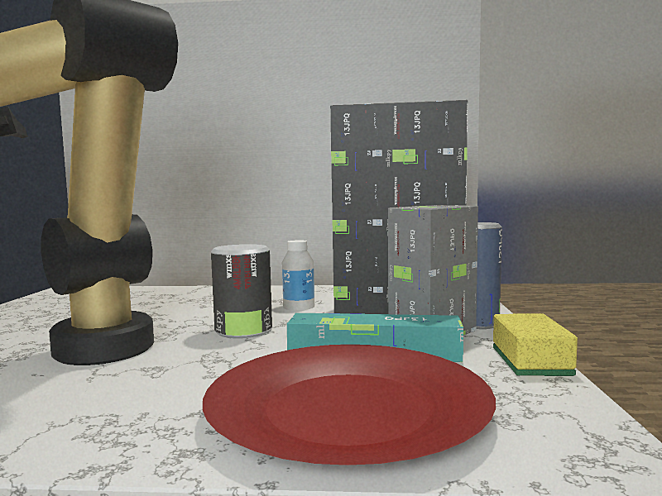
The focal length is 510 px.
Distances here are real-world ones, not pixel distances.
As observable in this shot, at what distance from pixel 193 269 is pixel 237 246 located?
1.444 ft

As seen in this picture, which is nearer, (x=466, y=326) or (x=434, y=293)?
(x=434, y=293)

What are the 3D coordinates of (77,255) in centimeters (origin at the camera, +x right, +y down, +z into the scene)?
(-26.2, 0.7, 52.5)

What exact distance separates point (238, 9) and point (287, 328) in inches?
28.20

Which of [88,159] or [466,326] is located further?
[466,326]

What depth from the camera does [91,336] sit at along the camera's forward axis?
21.20 inches

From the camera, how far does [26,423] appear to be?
0.41 meters

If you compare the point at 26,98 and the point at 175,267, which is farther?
the point at 175,267

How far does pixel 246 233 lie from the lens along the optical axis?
1.04 meters

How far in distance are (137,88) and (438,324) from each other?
39.1cm

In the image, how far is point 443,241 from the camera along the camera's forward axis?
58.4 centimetres

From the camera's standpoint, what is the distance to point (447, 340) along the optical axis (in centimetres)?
53.1

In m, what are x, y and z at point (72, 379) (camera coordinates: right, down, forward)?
(-0.257, 0.130, 0.506)

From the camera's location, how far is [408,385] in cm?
46.3

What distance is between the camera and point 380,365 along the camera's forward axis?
1.642ft

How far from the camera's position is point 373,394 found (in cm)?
44.5

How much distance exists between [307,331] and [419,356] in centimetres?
12.3

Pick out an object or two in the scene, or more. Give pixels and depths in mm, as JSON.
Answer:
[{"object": "plate", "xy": [348, 404], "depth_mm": 426}, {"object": "bottle", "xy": [298, 277], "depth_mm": 762}, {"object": "box", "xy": [380, 331], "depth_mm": 540}]
